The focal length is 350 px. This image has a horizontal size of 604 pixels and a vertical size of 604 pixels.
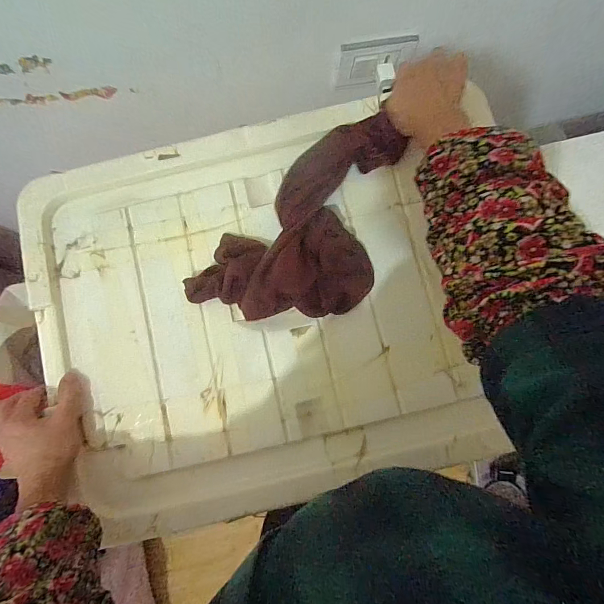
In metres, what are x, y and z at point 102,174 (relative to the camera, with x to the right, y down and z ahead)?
(-0.256, -0.163, 0.449)

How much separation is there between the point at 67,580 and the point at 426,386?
0.39 metres

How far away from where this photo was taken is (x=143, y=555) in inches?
15.03

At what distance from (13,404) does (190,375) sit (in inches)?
7.91

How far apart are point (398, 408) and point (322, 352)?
0.11 m

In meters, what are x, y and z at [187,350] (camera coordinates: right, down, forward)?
(-0.140, 0.059, 0.427)

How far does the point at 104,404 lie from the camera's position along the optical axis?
16.47 inches

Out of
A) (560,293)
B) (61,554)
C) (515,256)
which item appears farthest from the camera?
(61,554)

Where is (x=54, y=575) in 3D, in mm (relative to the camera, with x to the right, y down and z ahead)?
(-203, 224, 287)

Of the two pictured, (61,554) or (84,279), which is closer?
(61,554)

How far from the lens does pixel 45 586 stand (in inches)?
10.95

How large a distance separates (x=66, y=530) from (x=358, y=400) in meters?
0.31

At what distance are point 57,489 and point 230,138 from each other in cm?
45.4

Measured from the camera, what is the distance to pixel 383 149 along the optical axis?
0.43 m

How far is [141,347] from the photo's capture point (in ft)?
1.40

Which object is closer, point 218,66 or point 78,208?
point 78,208

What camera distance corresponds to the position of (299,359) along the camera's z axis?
42.2 centimetres

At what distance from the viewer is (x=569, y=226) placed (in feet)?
0.78

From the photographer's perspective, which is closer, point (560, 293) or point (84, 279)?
point (560, 293)

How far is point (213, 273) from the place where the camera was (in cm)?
40.9

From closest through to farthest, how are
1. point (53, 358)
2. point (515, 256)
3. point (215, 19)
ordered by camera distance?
1. point (515, 256)
2. point (53, 358)
3. point (215, 19)

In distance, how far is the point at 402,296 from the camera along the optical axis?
431 millimetres
